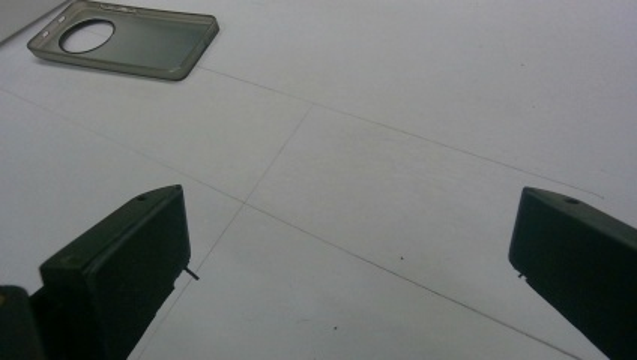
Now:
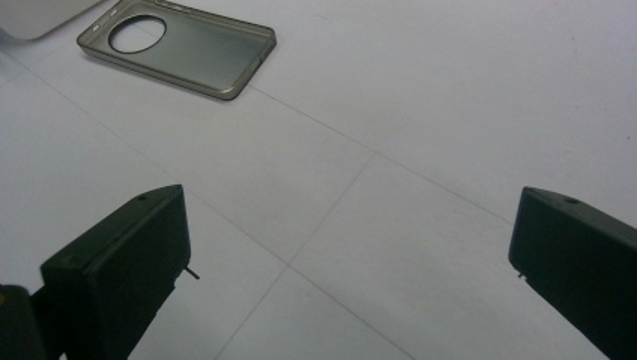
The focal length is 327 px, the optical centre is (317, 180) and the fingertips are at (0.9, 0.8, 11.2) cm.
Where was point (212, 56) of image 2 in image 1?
[160, 45]
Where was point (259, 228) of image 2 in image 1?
[215, 178]
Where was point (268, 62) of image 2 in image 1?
[212, 45]
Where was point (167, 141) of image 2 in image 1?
[124, 121]
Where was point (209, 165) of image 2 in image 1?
[165, 135]
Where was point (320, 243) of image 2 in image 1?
[271, 181]
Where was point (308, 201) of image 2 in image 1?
[258, 150]
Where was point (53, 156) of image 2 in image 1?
[14, 148]
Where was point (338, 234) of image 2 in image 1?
[287, 172]
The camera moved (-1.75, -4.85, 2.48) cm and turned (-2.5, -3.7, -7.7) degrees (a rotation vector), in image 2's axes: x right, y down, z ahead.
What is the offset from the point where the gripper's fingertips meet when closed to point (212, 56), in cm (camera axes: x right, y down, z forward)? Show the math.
Same point in image 1: (160, 45)
Lens distortion: small
Corrected for the turn = (160, 45) rotated by (2.5, 3.7, 7.7) degrees = (202, 13)
Parallax in y = 13 - 56 = -43 px
Pixels from centre = 13 - 180 = -167 px
Depth = (focal length * move down - pixels from centre * move ahead) / parallax = (327 * (-4.85) - (-167) * 2.48) / (-43) = (-1585.95 - (-414.16)) / (-43) = -1171.79 / (-43) = 27.3 cm
Right of the camera = (x - centre x) * depth / focal length = (212 - 317) * 27.3 / 327 = -8.8 cm
Down from the camera = (y - centre y) * depth / focal length = (56 - 180) * 27.3 / 327 = -10.4 cm
From the fingertips = (right, down, depth) - fingertips = (-8.8, -10.4, 27.3) - (0.9, 0.8, 11.2) = (-9.7, -11.2, 16.1) cm
Between the fingers? no
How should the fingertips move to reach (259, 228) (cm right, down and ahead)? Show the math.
Same point in image 1: (215, 178)
Lens distortion: small
Corrected for the turn = (215, 178) rotated by (2.5, 3.7, 7.7) degrees = (240, 152)
Parallax in y = 152 - 228 = -76 px
Pixels from centre = 152 - 180 = -28 px
Depth = (focal length * move down - pixels from centre * move ahead) / parallax = (327 * (-4.85) - (-28) * 2.48) / (-76) = (-1585.95 - (-69.44)) / (-76) = -1516.51 / (-76) = 20.0 cm
Right of the camera = (x - centre x) * depth / focal length = (259 - 317) * 20.0 / 327 = -3.5 cm
Down from the camera = (y - centre y) * depth / focal length = (228 - 180) * 20.0 / 327 = 2.9 cm
From the fingertips = (right, down, depth) - fingertips = (-3.5, 2.9, 20.0) - (0.9, 0.8, 11.2) = (-4.4, 2.1, 8.8) cm
Between the fingers? no
